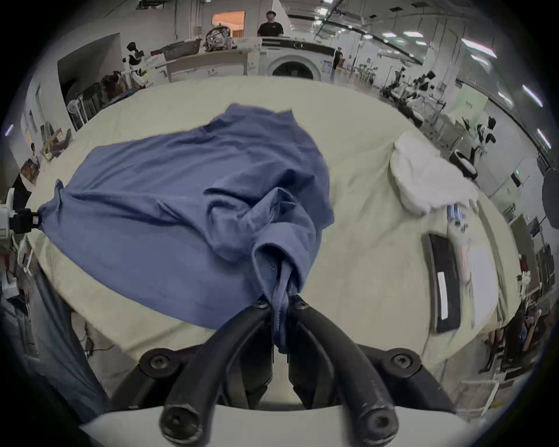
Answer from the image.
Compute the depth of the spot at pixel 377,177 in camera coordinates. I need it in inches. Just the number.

9.7

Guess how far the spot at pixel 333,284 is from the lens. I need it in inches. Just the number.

6.2

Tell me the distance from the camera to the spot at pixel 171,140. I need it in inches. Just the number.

9.0

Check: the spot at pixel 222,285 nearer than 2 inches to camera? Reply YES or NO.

NO.

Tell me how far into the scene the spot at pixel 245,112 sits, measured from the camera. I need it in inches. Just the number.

11.6

